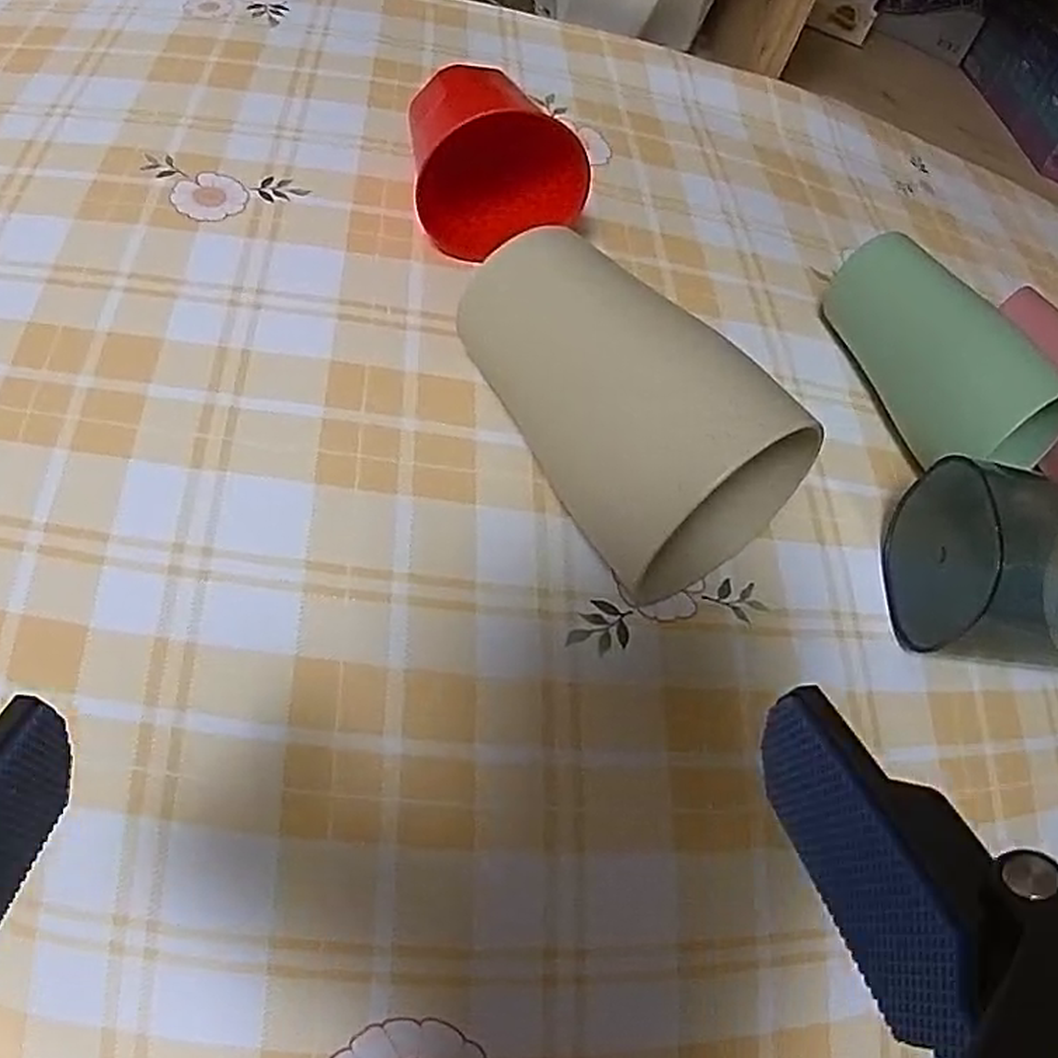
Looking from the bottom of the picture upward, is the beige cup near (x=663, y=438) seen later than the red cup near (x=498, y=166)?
no
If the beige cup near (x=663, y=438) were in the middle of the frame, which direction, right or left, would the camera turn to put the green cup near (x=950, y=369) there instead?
right
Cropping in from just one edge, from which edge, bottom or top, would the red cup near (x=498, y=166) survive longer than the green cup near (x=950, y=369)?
bottom
